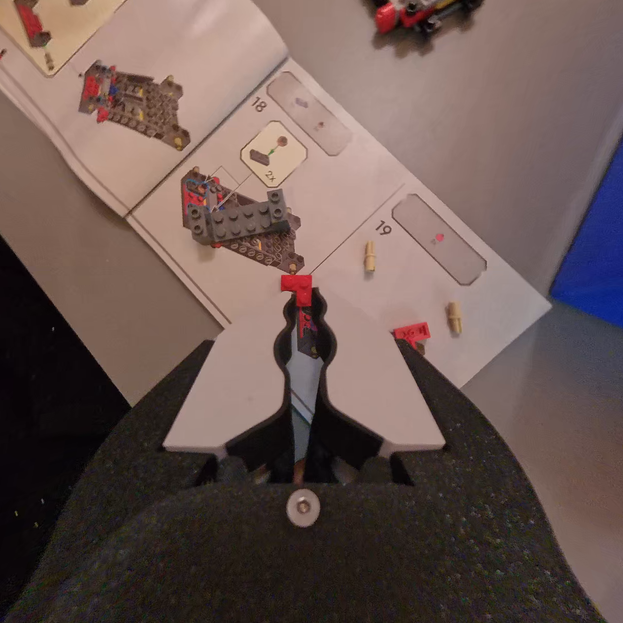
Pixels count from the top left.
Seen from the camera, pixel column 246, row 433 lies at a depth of 0.065 metres.
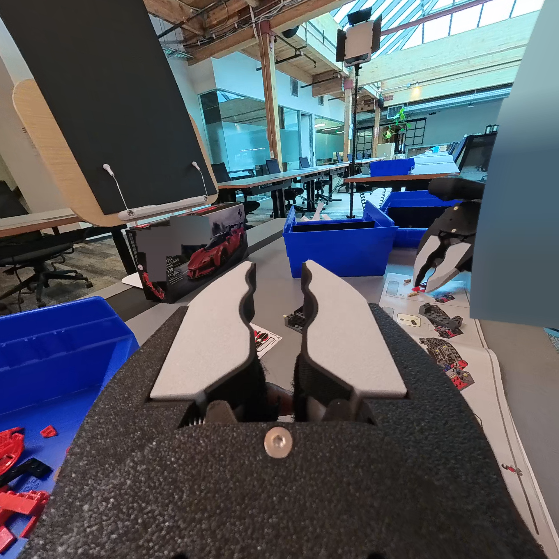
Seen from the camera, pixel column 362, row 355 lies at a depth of 0.073 metres.
